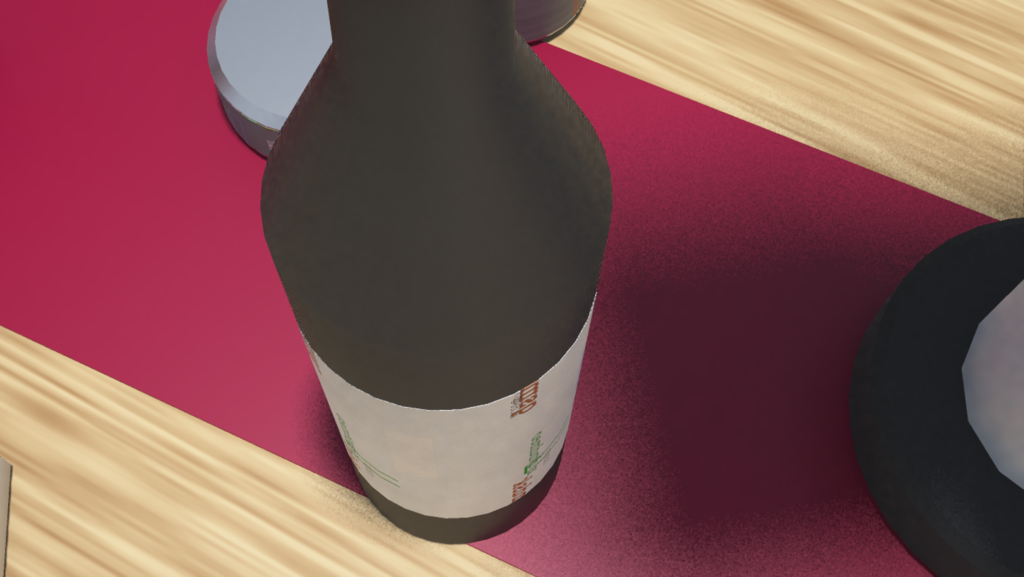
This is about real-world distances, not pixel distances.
distance from the spot at pixel (264, 419) to the spot at pixel (958, 275): 0.25 metres
z offset the spot at pixel (958, 275) from the spot at pixel (419, 15): 0.24 metres
camera range to the spot at pixel (90, 284): 0.45 metres
the spot at pixel (37, 329) depth: 0.44 metres
the spot at pixel (448, 197) / the spot at pixel (90, 284) distance: 0.28 metres
the spot at pixel (448, 197) z distance from camera: 0.21 metres
